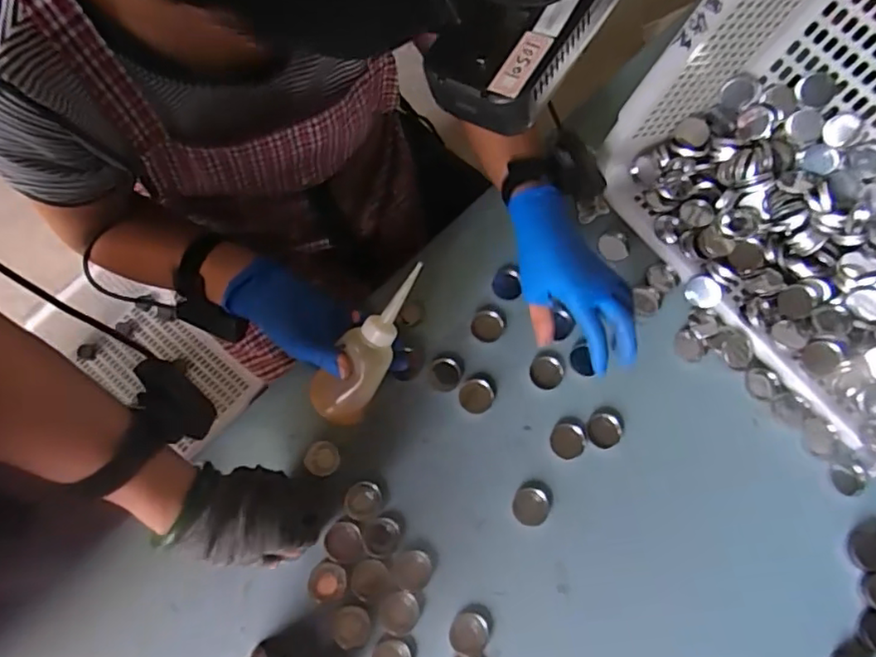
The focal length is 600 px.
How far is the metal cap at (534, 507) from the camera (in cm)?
56.8
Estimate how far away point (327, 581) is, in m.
0.532
